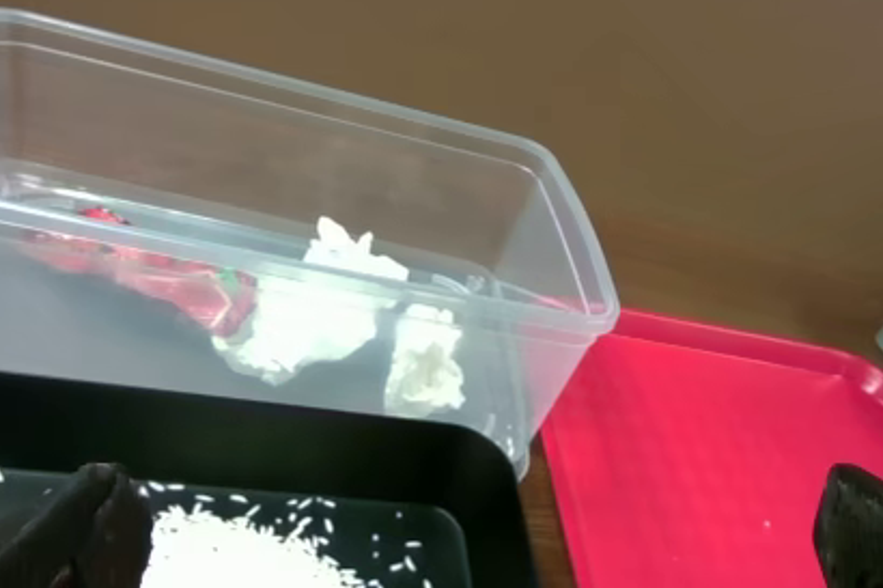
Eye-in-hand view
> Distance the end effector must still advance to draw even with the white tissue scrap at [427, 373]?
About 0.157 m
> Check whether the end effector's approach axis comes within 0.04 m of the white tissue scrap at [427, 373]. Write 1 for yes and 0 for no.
0
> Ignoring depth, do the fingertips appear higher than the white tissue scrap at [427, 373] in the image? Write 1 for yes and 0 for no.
0
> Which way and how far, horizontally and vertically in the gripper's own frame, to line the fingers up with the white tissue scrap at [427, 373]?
Left: 0.022 m and down: 0.092 m
